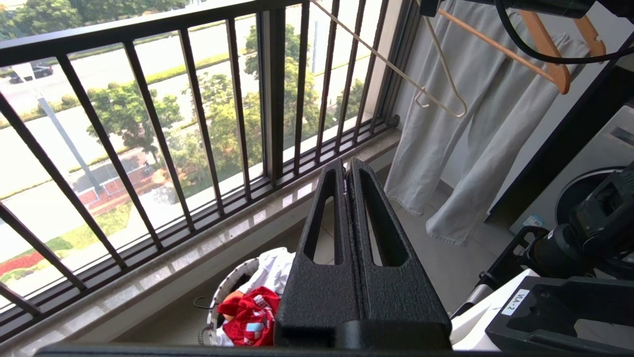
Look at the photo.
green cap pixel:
no green cap visible
measured depth of the surface at 452,231:
1166 mm
the surface at 413,230 to the garment at 250,318 dist:
1098 mm
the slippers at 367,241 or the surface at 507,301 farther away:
no slippers in view
